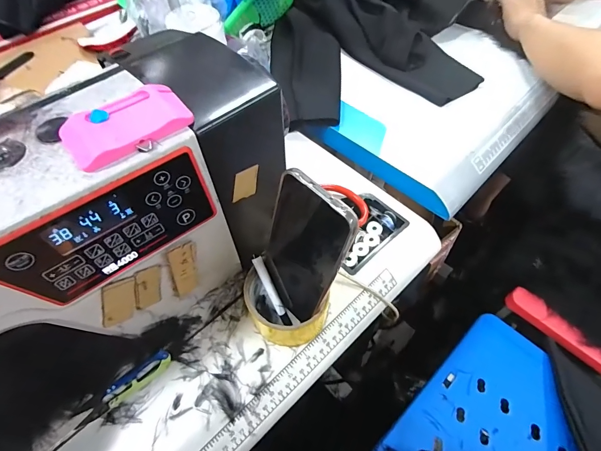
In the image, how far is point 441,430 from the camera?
0.565m

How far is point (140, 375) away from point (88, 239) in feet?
0.612

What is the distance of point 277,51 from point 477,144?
0.392 m

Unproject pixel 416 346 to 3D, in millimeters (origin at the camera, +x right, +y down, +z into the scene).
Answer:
(358, 376, 1047)

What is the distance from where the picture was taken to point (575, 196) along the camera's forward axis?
677mm

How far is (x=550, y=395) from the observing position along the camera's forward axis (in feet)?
1.921

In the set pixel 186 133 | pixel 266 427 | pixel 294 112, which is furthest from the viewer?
pixel 294 112

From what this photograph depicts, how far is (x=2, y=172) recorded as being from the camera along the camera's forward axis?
0.692 feet

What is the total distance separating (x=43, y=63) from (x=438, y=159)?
31.74 inches

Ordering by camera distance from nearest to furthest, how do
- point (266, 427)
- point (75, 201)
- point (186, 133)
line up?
point (75, 201), point (186, 133), point (266, 427)

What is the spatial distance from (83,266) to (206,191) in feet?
0.333

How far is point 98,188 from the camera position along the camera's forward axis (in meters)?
0.215

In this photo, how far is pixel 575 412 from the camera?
570 mm

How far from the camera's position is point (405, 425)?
57.1 centimetres

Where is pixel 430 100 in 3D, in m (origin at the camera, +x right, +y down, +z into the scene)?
(0.222, -0.213, 0.576)

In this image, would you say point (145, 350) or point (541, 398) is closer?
point (145, 350)

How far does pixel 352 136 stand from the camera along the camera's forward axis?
535mm

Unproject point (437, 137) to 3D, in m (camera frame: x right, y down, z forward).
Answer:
(0.216, -0.140, 0.533)

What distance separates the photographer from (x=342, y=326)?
383 millimetres

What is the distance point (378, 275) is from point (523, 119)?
38.5 centimetres

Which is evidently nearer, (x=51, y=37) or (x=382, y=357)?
(x=51, y=37)

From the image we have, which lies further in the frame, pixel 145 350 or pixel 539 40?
pixel 539 40

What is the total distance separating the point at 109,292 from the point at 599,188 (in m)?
0.830
